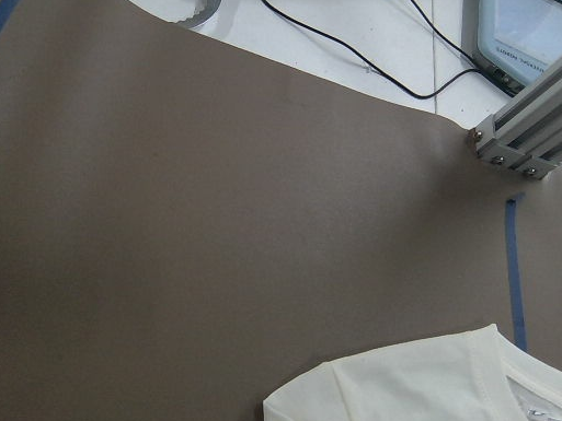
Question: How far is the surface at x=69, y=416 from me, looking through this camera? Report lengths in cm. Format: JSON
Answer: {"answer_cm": 24.5}

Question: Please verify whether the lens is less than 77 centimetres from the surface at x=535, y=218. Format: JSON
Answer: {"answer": true}

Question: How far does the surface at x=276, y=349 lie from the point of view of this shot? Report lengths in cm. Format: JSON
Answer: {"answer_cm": 29.7}

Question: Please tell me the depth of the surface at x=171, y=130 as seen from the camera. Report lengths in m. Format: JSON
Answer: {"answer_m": 0.339}

